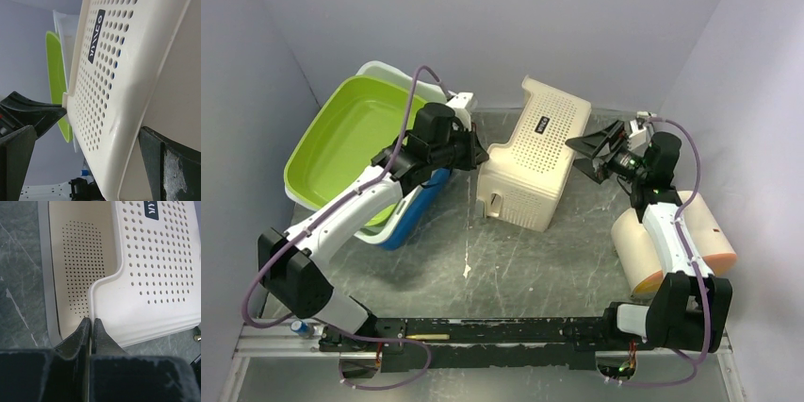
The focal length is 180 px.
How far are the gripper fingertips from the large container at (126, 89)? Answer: ~0.044 m
